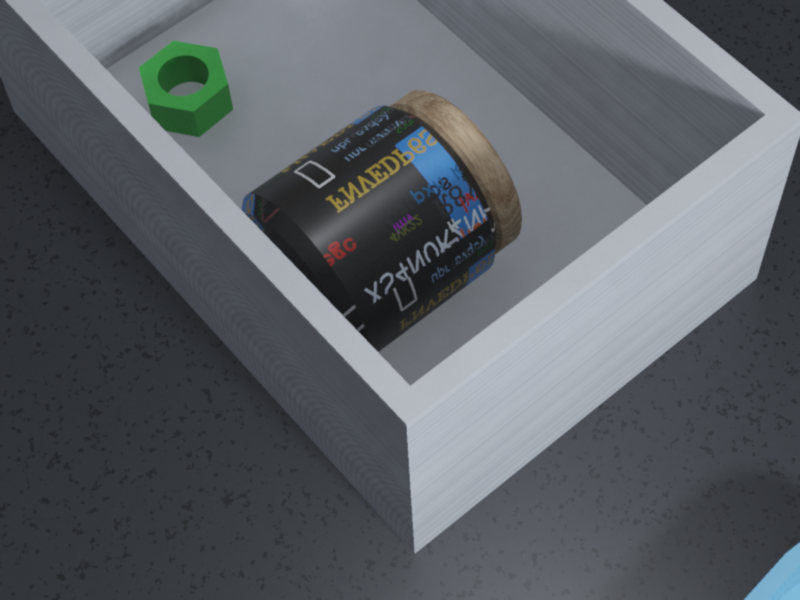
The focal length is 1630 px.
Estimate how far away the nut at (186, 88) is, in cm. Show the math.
Physical size ~ 4.8 cm
Edges: (173, 40), (199, 136)
Size in the image = sqrt((199 - 173)**2 + (136 - 40)**2) = 99 px
Distance = focal length * physical size / size in the image = 1630 * 4.8 / 99 = 79.0 cm
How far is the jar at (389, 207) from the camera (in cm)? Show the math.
Physical size ~ 8.3 cm
Edges: (334, 134), (454, 294)
Size in the image = sqrt((454 - 334)**2 + (294 - 134)**2) = 200 px
Distance = focal length * physical size / size in the image = 1630 * 8.3 / 200 = 67.6 cm
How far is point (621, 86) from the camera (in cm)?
70.0
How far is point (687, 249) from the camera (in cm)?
63.7
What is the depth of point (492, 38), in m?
0.77
